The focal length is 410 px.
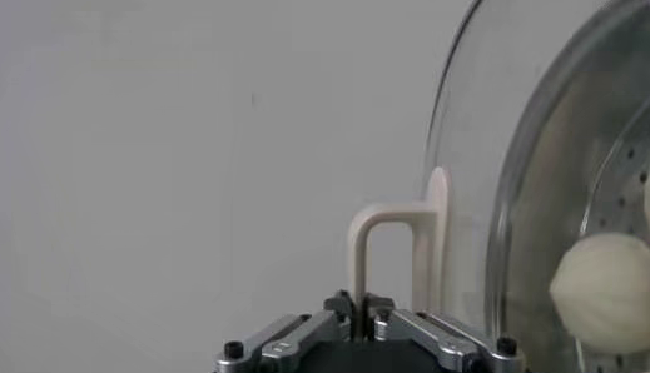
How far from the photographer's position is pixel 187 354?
0.503m

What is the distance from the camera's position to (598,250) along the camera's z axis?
0.258 metres

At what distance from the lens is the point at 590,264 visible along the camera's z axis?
256 mm

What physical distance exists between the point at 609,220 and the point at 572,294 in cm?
8.1

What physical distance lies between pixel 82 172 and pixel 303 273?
30.0 centimetres

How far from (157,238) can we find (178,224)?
32 mm

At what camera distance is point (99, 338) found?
0.512m

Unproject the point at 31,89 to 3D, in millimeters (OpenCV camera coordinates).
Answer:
(-360, -119, 516)

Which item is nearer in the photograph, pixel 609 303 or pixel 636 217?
pixel 609 303

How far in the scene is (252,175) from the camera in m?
0.493

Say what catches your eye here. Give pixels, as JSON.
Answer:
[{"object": "cover", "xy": [482, 159]}]

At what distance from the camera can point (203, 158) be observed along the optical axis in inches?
19.64

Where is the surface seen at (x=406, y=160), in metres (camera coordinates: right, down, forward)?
(0.095, -0.029, 0.479)

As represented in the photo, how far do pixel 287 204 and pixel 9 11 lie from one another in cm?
41.3

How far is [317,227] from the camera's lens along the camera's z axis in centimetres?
48.9

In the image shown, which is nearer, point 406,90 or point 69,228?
point 406,90

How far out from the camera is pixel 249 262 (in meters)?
0.495
